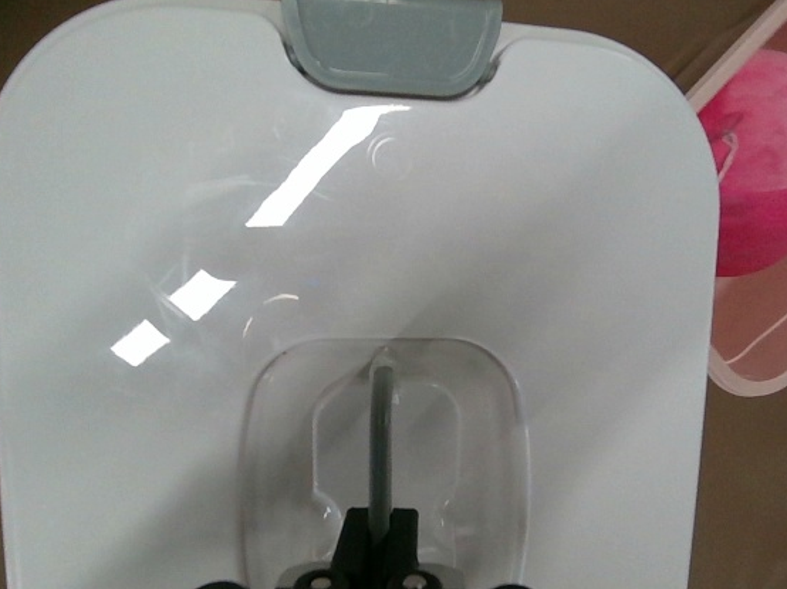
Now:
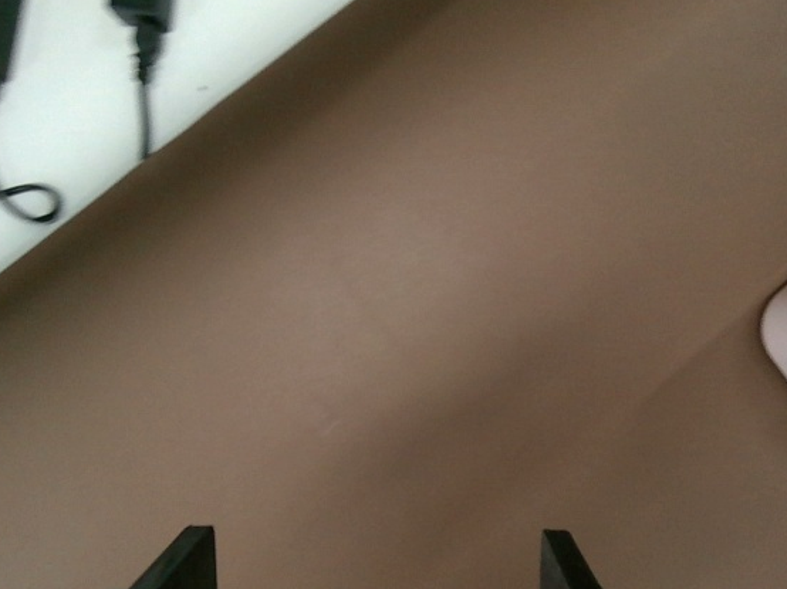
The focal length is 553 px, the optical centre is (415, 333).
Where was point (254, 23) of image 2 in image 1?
out of view
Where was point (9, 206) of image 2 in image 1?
out of view
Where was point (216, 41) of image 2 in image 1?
out of view
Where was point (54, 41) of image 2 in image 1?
out of view
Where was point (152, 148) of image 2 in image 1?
out of view
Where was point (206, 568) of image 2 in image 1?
on the gripper
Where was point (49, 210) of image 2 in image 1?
out of view
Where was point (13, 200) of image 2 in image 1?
out of view
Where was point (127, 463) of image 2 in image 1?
out of view
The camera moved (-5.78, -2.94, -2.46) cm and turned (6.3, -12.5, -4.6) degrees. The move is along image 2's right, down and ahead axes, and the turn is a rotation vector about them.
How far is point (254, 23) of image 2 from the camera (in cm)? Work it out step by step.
Match in image 1: out of view, so can't triangulate
Depth ~ 47.9 cm
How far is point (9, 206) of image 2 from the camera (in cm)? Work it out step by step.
Match in image 1: out of view, so can't triangulate
Depth ~ 48.1 cm
